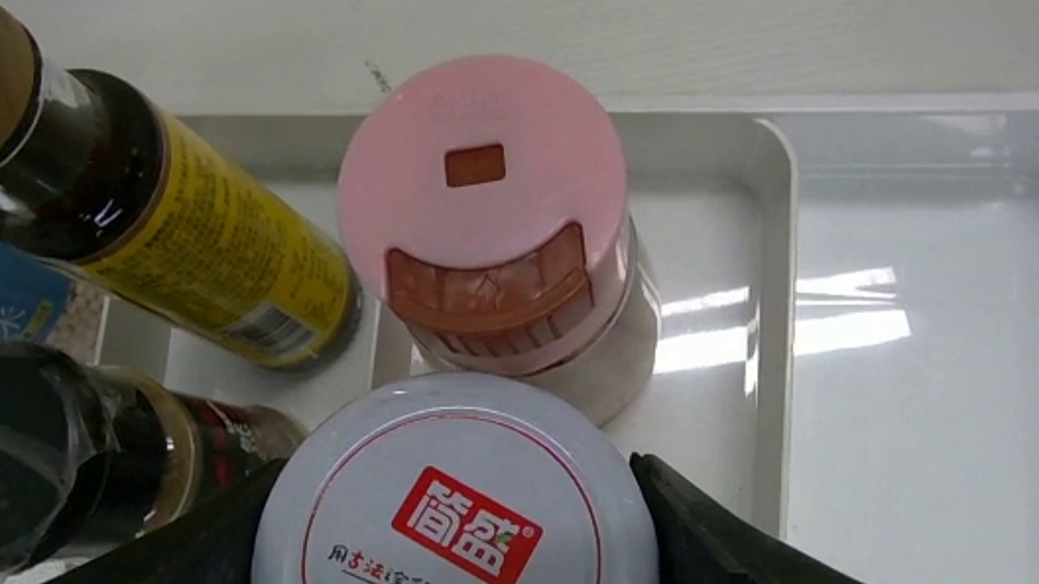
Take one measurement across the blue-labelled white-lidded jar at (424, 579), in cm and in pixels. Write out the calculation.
Physical size ≈ 5.6 cm
Endpoints: (252, 579), (656, 579)
Size in pixels = 656 - 252 = 404 px
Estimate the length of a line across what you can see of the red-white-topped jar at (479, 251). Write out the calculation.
Physical size ≈ 4.2 cm
Endpoints: (361, 278), (628, 218)
Size in pixels = sqrt((628 - 361)^2 + (278 - 218)^2) = 274 px
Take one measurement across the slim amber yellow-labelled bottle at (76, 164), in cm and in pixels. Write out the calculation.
Physical size ≈ 3.4 cm
Endpoints: (20, 248), (129, 87)
Size in pixels = sqrt((129 - 20)^2 + (248 - 87)^2) = 194 px
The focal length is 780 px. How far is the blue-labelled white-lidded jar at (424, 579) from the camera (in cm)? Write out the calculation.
Distance from the camera = focal length * physical size / size in pixels = 780 * 5.6 / 404 = 10.8 cm
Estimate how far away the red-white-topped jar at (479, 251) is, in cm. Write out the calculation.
Distance from the camera = focal length * physical size / size in pixels = 780 * 4.2 / 274 = 12.0 cm
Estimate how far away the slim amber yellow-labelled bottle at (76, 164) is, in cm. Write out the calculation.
Distance from the camera = focal length * physical size / size in pixels = 780 * 3.4 / 194 = 13.7 cm
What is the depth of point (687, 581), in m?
0.102
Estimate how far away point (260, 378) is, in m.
0.237
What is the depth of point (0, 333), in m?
0.190
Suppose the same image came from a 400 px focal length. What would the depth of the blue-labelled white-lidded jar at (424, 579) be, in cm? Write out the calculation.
Distance from the camera = focal length * physical size / size in pixels = 400 * 5.6 / 404 = 5.5 cm
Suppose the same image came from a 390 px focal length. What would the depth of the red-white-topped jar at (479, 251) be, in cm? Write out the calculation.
Distance from the camera = focal length * physical size / size in pixels = 390 * 4.2 / 274 = 6.0 cm
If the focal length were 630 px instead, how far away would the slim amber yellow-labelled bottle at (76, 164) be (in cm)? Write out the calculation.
Distance from the camera = focal length * physical size / size in pixels = 630 * 3.4 / 194 = 11.0 cm
